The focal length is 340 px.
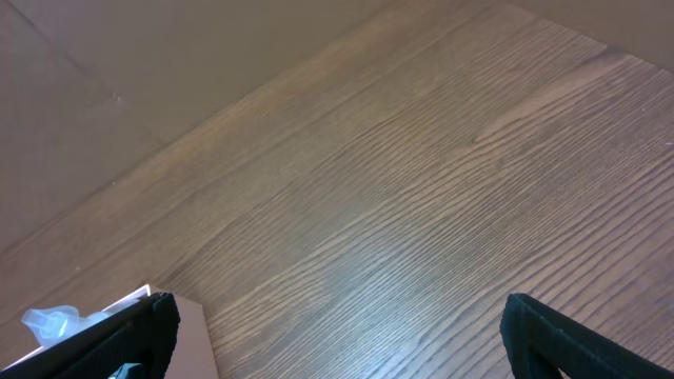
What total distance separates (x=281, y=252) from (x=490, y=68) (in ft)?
1.42

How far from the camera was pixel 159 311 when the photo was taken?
88 millimetres

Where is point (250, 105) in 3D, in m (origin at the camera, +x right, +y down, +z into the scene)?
(-0.162, -0.159, 0.660)

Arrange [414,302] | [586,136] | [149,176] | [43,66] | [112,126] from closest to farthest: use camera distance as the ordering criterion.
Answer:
[414,302]
[586,136]
[43,66]
[112,126]
[149,176]

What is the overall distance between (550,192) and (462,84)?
219mm

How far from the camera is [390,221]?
1.487ft

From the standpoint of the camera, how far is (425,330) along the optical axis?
1.228ft

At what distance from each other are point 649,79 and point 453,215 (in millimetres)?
327

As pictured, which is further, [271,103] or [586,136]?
[271,103]

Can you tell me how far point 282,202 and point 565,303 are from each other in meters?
0.37

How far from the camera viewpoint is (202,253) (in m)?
0.51

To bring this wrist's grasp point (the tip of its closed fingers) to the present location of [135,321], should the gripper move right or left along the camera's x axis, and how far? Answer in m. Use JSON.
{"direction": "left", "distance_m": 0.045}

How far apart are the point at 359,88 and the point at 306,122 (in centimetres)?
11.0

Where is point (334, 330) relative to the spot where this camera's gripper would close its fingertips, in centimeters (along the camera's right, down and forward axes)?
(0.1, 13.2, 30.6)

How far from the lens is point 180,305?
0.42m

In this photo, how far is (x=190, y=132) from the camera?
0.67 meters

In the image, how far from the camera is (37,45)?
0.47m

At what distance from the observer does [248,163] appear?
1.906ft

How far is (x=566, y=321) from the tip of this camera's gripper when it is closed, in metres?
0.06

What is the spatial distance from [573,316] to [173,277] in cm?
50.6

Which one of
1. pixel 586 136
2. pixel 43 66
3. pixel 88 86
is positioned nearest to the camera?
pixel 586 136

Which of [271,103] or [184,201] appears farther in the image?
[271,103]

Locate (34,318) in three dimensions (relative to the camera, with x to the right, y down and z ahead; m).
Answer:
(-0.280, 0.122, 0.316)

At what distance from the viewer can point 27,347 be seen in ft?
1.67

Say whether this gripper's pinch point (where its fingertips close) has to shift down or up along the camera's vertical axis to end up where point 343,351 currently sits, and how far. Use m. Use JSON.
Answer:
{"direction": "down", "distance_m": 0.150}

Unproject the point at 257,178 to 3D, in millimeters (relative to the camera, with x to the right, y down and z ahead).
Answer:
(-124, -16, 558)

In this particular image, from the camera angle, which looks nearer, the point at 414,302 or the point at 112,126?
the point at 414,302
